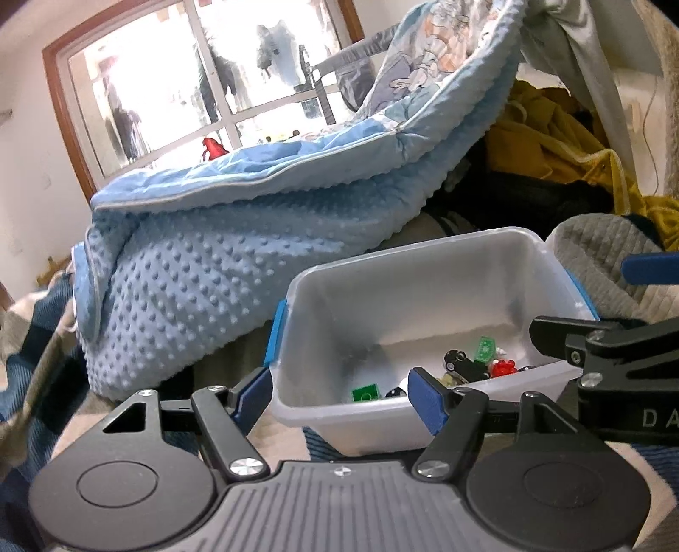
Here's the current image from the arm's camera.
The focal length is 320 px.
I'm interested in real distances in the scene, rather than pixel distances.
(1) what is distance between the point at column 75, row 260 and the point at column 134, row 127
Solution: The estimated distance from the point at column 134, row 127 to the point at column 75, row 260 is 228.7 centimeters.
(2) distance camera the point at column 449, row 87
Solution: Looking through the camera, the point at column 449, row 87 is about 32.7 centimeters away.
(3) Find the depth of the point at column 301, row 117.
Solution: The camera depth at the point at column 301, row 117 is 243.0 centimeters.
(4) Please report how much more distance separates the camera from the point at column 75, row 260 than from the point at column 114, row 398.
Solution: Relative to the point at column 114, row 398, the point at column 75, row 260 is further back by 13.2 centimeters.
